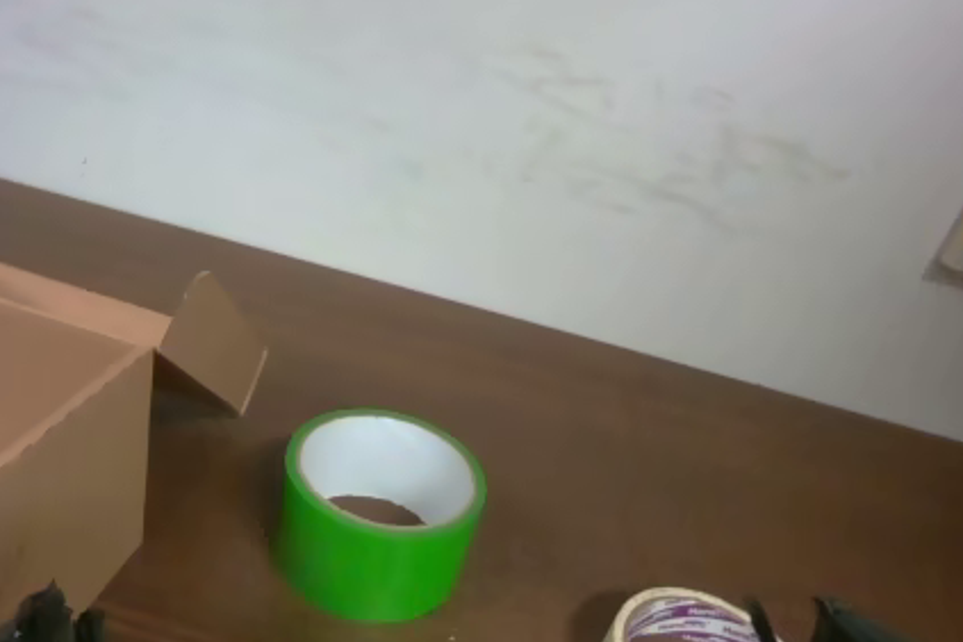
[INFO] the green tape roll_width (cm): 7.8
